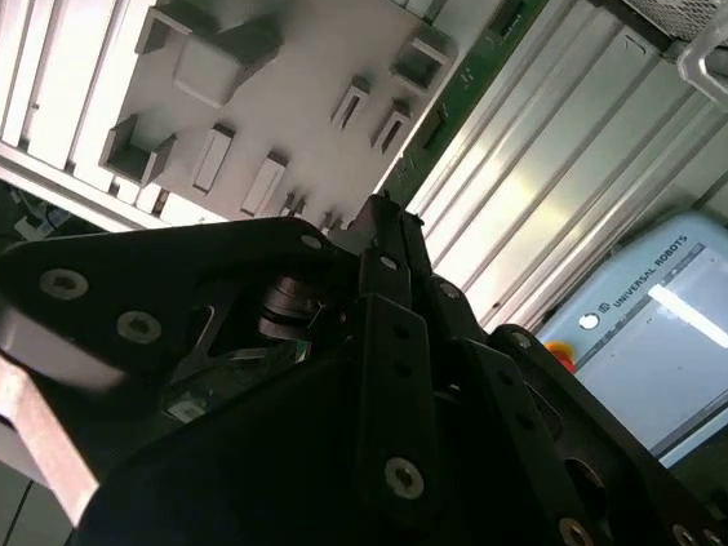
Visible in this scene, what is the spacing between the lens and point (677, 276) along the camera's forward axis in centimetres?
43.4

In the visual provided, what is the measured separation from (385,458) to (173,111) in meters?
0.392

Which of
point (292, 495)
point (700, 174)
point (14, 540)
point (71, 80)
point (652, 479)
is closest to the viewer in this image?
point (292, 495)

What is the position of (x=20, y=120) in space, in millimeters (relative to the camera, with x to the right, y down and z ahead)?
(-284, -126, 409)

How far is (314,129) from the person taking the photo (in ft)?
1.315

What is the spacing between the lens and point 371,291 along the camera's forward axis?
4.34 inches

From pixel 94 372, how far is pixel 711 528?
0.104m

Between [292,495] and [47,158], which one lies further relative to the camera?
[47,158]

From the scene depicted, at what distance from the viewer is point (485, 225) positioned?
45.0 centimetres

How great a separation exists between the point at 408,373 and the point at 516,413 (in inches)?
0.78

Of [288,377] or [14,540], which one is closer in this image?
[288,377]

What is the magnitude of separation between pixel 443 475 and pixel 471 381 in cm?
2.8

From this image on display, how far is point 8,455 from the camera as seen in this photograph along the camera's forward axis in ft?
0.270

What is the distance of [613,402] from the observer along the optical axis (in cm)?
51.2

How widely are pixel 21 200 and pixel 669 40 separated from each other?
4.935ft

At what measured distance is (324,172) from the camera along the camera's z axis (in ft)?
1.376

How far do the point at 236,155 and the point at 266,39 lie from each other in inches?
3.84

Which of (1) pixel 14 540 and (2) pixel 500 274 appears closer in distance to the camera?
(2) pixel 500 274

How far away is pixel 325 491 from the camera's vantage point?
6.7 centimetres

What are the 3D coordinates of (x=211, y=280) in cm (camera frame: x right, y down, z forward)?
(-2.8, 0.1, 9.3)

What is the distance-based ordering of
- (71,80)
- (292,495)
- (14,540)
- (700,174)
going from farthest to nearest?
(14,540), (700,174), (71,80), (292,495)

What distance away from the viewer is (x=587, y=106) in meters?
0.395

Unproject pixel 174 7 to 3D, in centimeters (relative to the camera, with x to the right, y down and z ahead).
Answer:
(-13.2, -18.5, 34.6)
